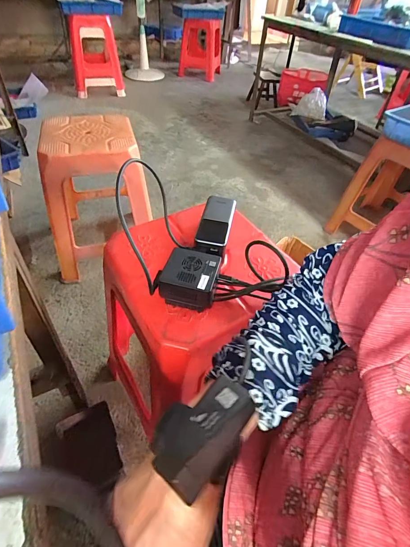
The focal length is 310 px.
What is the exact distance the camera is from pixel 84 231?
1.332 metres

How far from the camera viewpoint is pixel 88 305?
1077mm

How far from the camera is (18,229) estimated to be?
4.460 ft

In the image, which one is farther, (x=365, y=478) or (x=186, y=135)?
(x=186, y=135)

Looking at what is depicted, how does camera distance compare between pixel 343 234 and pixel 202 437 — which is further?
pixel 343 234

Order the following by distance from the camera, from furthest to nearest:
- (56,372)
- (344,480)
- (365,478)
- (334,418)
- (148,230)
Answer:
1. (56,372)
2. (148,230)
3. (334,418)
4. (344,480)
5. (365,478)

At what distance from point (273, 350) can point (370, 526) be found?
12.5 cm

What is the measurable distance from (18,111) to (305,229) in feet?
6.596

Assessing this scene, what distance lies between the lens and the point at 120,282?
519mm

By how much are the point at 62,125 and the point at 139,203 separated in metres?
0.346

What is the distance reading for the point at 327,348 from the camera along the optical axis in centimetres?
28.9

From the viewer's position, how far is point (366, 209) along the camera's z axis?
1584mm

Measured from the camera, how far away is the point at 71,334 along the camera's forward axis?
100.2 cm

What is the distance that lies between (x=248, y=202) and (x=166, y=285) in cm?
125.3

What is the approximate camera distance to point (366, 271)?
21.8 centimetres

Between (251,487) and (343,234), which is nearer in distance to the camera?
(251,487)

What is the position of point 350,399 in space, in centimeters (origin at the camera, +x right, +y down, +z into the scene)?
(11.5, 9.8, 25.2)

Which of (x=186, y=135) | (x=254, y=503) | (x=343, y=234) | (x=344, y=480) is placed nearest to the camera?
(x=344, y=480)

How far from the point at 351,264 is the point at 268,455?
187mm

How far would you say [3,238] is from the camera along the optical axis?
367 millimetres

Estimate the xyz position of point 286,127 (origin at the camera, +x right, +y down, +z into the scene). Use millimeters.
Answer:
(666, -1198, 2434)

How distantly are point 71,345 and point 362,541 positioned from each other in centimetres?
95.3

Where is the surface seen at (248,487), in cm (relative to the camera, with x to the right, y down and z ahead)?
(3.7, 18.4, 28.4)
